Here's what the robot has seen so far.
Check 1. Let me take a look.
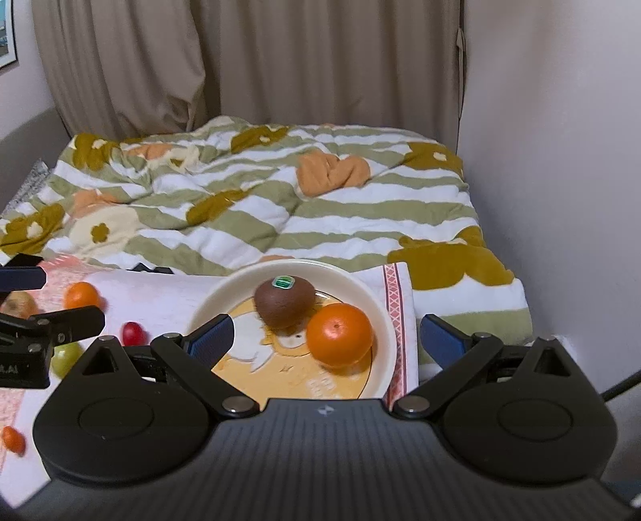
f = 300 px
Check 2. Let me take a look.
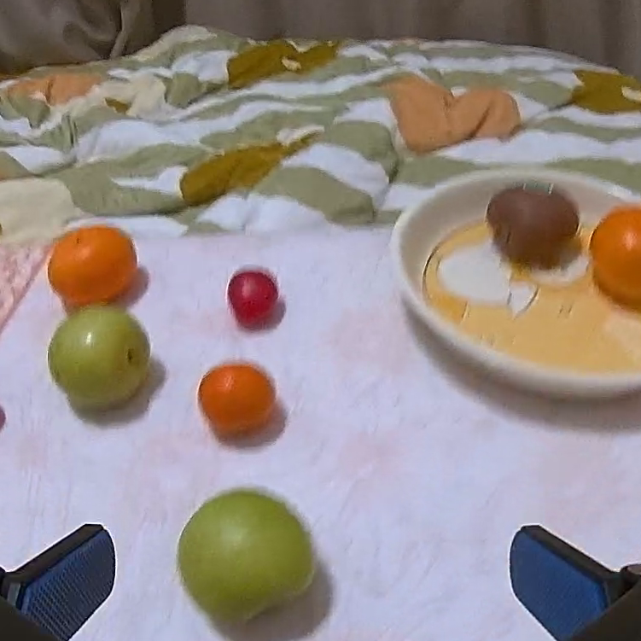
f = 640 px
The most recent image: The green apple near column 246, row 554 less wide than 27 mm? nope
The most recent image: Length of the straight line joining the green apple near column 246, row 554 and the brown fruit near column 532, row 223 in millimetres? approx. 259 mm
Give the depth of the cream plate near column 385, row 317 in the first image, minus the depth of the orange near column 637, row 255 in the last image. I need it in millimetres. -53 mm
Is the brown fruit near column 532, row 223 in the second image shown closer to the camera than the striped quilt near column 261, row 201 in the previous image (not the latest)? yep
